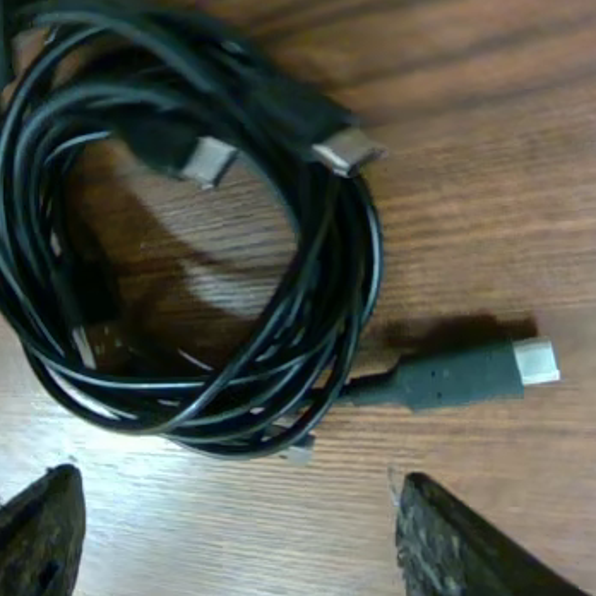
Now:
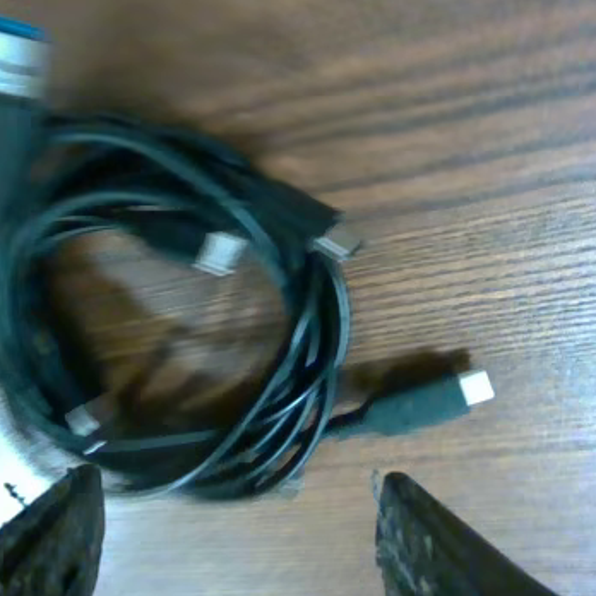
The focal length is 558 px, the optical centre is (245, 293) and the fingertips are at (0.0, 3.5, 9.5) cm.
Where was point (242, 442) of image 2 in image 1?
[247, 390]
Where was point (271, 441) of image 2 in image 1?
[281, 393]
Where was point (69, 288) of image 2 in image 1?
[87, 204]
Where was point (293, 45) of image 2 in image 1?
out of view
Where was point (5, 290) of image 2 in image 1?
out of view
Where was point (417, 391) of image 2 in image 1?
[458, 357]
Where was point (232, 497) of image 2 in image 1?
[235, 449]
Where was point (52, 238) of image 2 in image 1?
[62, 145]
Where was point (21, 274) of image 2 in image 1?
[26, 184]
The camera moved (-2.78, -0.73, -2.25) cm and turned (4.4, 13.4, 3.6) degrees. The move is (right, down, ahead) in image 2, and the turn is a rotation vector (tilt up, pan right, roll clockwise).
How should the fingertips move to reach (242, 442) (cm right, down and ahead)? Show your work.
Match in image 1: (247, 390)
Lens distortion: small
With the camera's turn undone = (247, 390) rotated by (-4.4, -13.4, -3.6) degrees = (121, 442)
Shift in x = 121 − 242 = -121 px
Pixels from centre = 121 − 245 = -124 px
Depth = (focal length × move right − pixels from centre × move ahead) / shift = (558 × (-2.78) − (-124) × (-2.25)) / (-121) = (-1551.24 − 279) / (-121) = -1830.24 / (-121) = 15.1 cm
Right of the camera = (x − centre x) × depth / focal length = (242 − 245) × 15.1 / 558 = -0.1 cm
Down from the camera = (y − centre y) × depth / focal length = (442 − 293) × 15.1 / 558 = 4.0 cm
From the fingertips = (right, down, depth) − fingertips = (-0.1, 4.0, 15.1) − (0.0, 3.5, 9.5) = (-0.1, 0.5, 5.6) cm
Is that point where the fingertips would close? no
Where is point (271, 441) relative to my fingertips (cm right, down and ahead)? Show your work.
Match in image 1: (281, 393)
Lens distortion: small
With the camera's turn undone = (281, 393) rotated by (-4.4, -13.4, -3.6) degrees = (157, 441)
Shift in x = 157 − 271 = -114 px
Pixels from centre = 157 − 245 = -88 px
Depth = (focal length × move right − pixels from centre × move ahead) / shift = (558 × (-2.78) − (-88) × (-2.25)) / (-114) = (-1551.24 − 198) / (-114) = -1749.24 / (-114) = 15.3 cm
Right of the camera = (x − centre x) × depth / focal length = (271 − 245) × 15.3 / 558 = 0.7 cm
Down from the camera = (y − centre y) × depth / focal length = (441 − 293) × 15.3 / 558 = 4.1 cm
From the fingertips = (right, down, depth) − fingertips = (0.7, 4.1, 15.3) − (0.0, 3.5, 9.5) = (0.7, 0.6, 5.8) cm
Is that point where the fingertips would close? no
